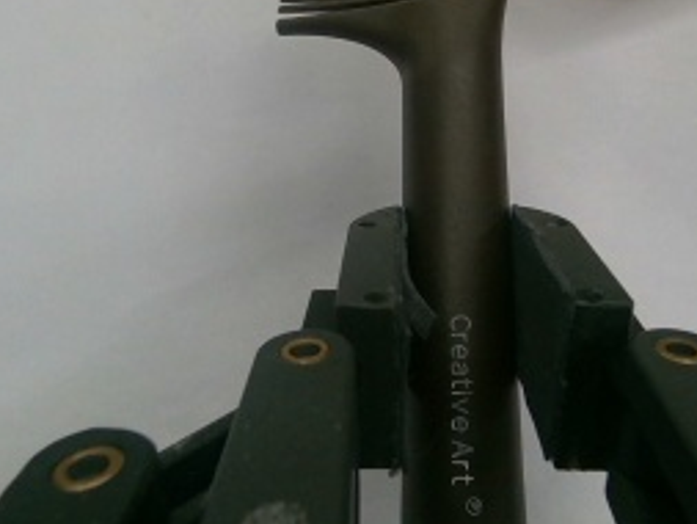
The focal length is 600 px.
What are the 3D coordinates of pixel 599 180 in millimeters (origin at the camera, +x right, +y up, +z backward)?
(76, 25, -176)

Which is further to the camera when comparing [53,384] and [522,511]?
[53,384]

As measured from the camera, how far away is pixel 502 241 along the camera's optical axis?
3.48 inches

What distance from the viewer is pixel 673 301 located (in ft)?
0.506

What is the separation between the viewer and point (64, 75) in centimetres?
18.8

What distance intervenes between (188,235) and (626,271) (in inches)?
4.65

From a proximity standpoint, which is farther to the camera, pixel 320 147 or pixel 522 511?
pixel 320 147

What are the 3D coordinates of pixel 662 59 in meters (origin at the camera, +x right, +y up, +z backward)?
(0.116, 0.075, -0.210)

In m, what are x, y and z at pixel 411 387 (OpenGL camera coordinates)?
(0.009, -0.018, -0.087)

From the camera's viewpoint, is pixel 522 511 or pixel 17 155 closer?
pixel 522 511

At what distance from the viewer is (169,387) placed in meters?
0.138

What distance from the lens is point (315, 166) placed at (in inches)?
6.84

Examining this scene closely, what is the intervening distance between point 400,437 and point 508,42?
0.565ft

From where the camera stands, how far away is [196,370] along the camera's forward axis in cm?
14.0

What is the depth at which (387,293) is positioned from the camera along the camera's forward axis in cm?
7.4

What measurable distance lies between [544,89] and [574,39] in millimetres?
33

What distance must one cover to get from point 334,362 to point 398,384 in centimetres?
1.1

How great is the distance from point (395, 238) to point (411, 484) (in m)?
0.035

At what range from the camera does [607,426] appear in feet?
0.254

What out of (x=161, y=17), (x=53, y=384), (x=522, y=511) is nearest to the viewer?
(x=522, y=511)

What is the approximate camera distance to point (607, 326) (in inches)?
2.81

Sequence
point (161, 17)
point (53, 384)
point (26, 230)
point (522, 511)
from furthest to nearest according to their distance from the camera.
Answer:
point (161, 17) > point (26, 230) > point (53, 384) > point (522, 511)

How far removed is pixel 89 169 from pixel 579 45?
169 millimetres
